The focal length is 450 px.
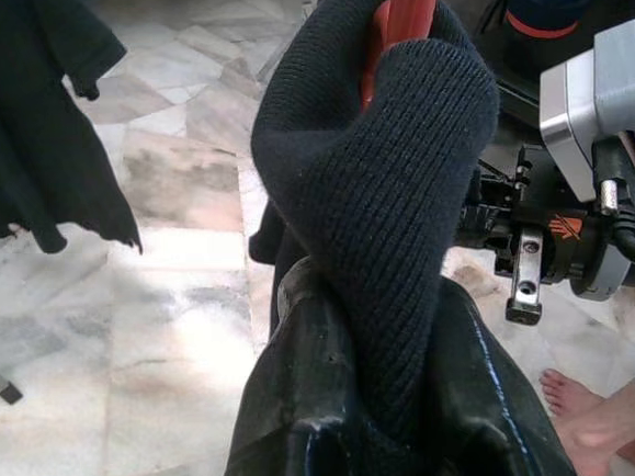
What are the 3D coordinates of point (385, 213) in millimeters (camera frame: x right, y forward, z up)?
(10, 62, 3)

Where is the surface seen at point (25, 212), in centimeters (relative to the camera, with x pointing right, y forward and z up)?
(-50.8, 78.9, 4.5)

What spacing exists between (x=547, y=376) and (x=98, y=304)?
38.52 inches

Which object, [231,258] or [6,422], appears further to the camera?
[231,258]

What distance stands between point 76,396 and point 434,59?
950 mm

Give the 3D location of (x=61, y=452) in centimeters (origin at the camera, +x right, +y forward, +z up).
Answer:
(-43.8, 77.7, -36.8)

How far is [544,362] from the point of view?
989 mm

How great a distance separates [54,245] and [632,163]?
965mm

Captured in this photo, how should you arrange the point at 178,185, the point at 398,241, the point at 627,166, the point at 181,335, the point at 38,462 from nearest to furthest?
1. the point at 398,241
2. the point at 627,166
3. the point at 38,462
4. the point at 181,335
5. the point at 178,185

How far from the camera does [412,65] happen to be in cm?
7.0

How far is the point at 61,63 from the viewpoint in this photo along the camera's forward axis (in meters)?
0.572

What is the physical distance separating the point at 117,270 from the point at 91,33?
59.0 centimetres

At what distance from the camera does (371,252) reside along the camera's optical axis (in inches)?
2.45

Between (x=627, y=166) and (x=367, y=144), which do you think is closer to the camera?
(x=367, y=144)

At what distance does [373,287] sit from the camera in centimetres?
6.2

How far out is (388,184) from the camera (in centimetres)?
6.3

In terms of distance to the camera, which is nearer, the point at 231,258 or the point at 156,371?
the point at 156,371

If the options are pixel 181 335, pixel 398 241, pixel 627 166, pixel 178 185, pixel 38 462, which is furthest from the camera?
pixel 178 185

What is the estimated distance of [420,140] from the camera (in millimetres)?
65

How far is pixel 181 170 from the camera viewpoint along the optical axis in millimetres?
1221

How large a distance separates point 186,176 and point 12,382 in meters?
0.608

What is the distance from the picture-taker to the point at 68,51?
55.4 centimetres

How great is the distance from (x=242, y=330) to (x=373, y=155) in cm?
91.6
